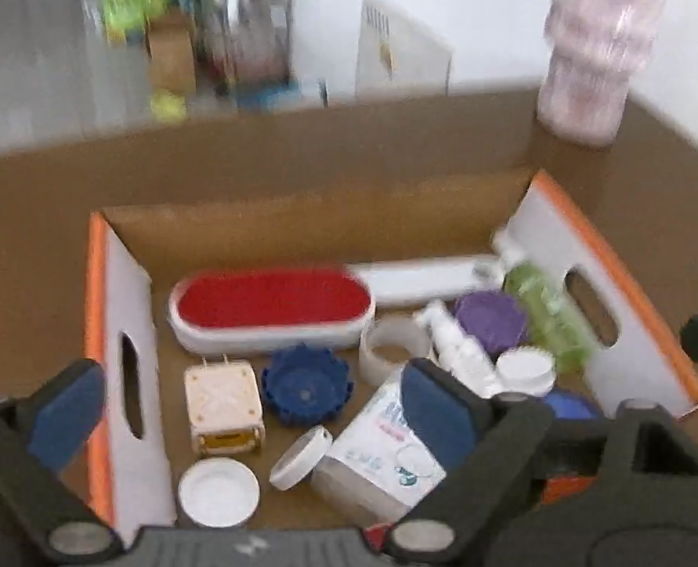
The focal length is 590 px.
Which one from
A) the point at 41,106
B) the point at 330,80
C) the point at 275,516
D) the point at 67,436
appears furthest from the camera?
the point at 41,106

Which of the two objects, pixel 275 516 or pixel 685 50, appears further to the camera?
pixel 685 50

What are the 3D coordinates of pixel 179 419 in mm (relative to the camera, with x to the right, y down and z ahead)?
(-98, 82, 329)

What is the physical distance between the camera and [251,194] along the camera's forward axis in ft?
1.61

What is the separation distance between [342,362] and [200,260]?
0.12 metres

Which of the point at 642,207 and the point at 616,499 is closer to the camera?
the point at 616,499

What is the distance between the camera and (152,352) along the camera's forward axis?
0.35 m

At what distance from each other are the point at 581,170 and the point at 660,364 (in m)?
0.32

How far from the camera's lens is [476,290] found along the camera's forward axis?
408 millimetres

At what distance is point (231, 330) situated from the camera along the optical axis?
350mm

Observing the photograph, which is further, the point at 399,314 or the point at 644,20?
the point at 644,20

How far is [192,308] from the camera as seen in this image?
35.6 cm

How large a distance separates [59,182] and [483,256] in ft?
1.22

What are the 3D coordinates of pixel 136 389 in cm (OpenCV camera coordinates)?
(-11.5, 6.0, 30.4)

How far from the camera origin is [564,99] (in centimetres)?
62.0

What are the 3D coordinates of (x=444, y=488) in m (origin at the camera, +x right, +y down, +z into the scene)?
(0.014, 0.028, 0.076)

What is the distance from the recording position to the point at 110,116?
201.9 cm

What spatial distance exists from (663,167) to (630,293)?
1.178 ft

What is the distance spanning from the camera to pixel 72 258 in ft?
1.34

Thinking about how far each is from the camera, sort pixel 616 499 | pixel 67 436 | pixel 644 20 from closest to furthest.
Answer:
pixel 616 499, pixel 67 436, pixel 644 20

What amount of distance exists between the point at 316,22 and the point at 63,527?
6.412 ft

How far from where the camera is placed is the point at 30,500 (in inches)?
2.48
